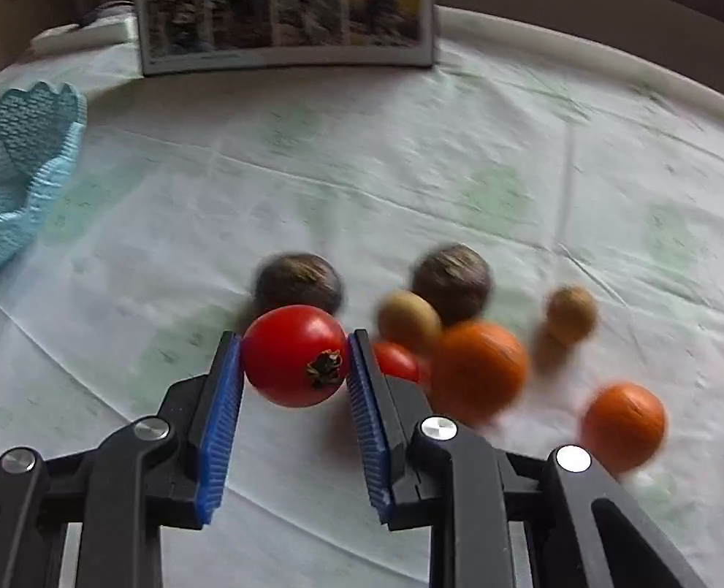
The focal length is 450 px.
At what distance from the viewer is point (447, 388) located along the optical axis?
16.4 cm

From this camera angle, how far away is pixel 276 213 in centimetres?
25.2

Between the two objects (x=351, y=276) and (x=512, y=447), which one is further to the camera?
(x=351, y=276)

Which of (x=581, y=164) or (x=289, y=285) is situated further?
(x=581, y=164)

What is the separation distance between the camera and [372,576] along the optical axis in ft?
0.46

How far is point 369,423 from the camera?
0.09m

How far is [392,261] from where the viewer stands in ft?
0.76

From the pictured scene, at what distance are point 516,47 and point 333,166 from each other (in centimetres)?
26.7

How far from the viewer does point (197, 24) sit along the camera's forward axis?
0.35m

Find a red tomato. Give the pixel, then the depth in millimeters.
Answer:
(294, 356), 108 millimeters

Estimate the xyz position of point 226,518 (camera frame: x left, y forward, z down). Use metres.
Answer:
(0.048, 0.152, 0.088)

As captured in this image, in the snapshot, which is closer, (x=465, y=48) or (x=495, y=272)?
(x=495, y=272)

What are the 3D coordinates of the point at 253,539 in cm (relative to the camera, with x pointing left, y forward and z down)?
(3.7, 14.8, 9.4)

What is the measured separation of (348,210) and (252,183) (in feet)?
0.21

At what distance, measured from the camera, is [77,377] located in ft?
0.60

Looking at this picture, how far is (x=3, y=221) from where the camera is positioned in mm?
171

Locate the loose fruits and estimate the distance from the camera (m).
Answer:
[478, 369], 0.159 m

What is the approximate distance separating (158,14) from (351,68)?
0.20 m

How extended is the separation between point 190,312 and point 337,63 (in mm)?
278
